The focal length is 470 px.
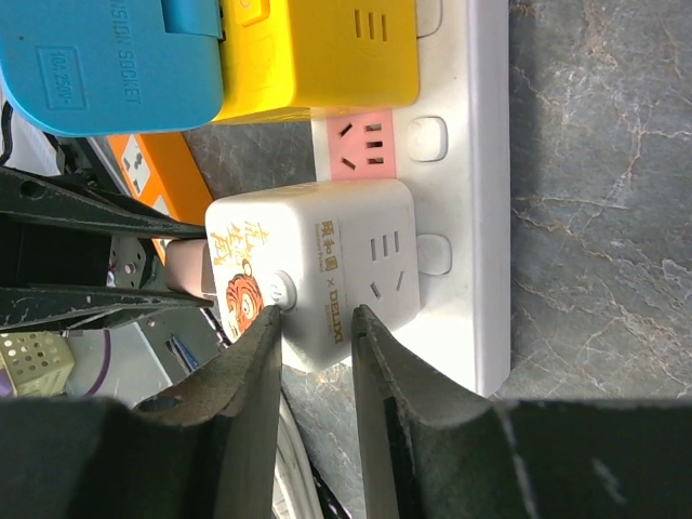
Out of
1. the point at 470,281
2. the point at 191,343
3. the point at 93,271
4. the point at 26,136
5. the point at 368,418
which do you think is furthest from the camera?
the point at 26,136

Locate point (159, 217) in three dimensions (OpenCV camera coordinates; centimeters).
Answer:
(-9.3, -2.1, 22.7)

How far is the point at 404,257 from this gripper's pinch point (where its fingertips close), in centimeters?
4.0

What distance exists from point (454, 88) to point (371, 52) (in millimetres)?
31

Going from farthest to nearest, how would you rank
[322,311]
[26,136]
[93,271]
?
[26,136] → [93,271] → [322,311]

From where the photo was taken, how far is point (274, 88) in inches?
4.99

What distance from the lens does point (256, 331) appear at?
115 millimetres

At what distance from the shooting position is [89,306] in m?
0.199

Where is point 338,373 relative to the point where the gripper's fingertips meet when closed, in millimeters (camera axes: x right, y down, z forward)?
(5, 50, 127)

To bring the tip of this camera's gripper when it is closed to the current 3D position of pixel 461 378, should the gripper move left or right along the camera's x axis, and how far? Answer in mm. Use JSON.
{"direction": "right", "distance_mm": 54}

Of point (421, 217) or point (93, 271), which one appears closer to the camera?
point (421, 217)

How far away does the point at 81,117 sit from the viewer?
11.0 cm

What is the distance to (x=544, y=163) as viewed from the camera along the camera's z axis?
171 millimetres

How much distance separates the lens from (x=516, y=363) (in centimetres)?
19.8

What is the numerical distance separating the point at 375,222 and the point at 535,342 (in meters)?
0.087

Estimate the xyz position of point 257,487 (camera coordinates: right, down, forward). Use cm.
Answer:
(-1.6, 4.0, 8.2)

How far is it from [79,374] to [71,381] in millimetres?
50

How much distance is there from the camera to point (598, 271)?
168mm

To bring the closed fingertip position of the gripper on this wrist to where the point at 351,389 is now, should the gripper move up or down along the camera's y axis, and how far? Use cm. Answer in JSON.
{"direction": "down", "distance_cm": 5.8}

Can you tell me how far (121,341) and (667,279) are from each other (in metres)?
0.509

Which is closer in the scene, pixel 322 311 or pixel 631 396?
pixel 322 311

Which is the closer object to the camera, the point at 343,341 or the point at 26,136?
the point at 343,341

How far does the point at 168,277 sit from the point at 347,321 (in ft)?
0.357

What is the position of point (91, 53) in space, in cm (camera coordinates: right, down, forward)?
(-6.2, -5.0, 11.0)

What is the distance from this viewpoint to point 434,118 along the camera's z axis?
0.161 meters

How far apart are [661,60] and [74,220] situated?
22.4 cm

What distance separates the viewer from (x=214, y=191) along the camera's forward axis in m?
0.318
